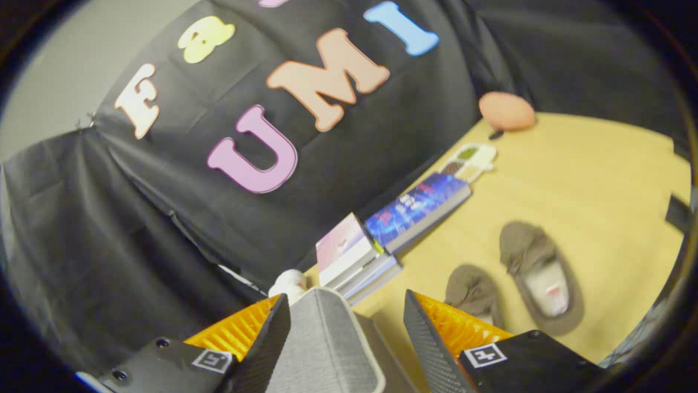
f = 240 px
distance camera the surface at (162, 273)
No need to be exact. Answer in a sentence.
It's roughly 61 centimetres from the lens.
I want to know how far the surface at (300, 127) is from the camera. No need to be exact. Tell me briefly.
83 centimetres.
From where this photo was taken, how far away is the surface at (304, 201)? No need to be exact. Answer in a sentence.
I'd say 92 centimetres.
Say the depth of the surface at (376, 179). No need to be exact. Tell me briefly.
About 92 centimetres from the camera.
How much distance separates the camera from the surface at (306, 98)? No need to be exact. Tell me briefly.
Somewhere near 79 centimetres.
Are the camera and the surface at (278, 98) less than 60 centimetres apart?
no
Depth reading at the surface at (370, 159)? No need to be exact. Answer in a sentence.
I'd estimate 89 centimetres.
